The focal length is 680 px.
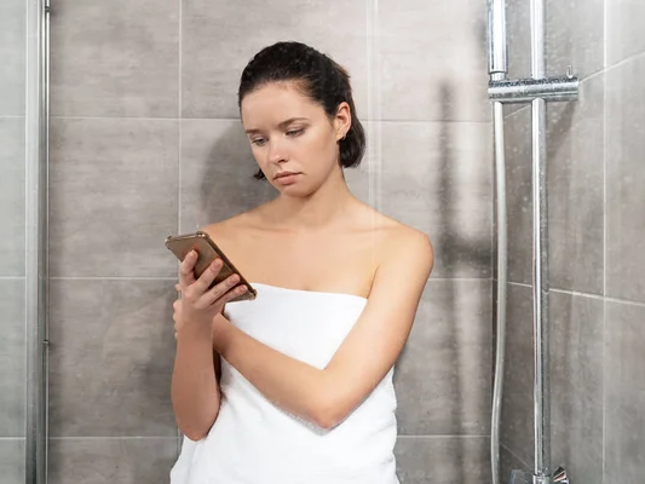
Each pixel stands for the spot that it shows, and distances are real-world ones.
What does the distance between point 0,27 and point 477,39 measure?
627 mm

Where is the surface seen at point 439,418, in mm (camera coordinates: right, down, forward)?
(147, 220, 854)

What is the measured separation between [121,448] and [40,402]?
0.12m

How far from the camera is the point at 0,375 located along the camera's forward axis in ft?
2.94

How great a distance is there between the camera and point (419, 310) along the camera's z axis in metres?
0.85

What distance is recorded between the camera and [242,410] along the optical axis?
0.80 m

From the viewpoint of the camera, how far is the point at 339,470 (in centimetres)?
78

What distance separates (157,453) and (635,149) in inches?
26.5

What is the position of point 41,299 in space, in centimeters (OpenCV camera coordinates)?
(-35, 7, 86)

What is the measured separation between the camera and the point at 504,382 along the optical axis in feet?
2.81

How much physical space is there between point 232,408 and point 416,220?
32 centimetres

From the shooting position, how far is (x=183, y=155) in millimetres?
850

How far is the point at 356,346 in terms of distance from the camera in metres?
0.80

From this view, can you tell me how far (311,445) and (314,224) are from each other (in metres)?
0.26

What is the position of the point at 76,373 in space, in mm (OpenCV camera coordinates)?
(-308, 165, 851)

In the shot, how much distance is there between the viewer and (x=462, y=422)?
86 centimetres

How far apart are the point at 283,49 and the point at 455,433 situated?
0.52 meters

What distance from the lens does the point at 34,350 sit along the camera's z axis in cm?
87
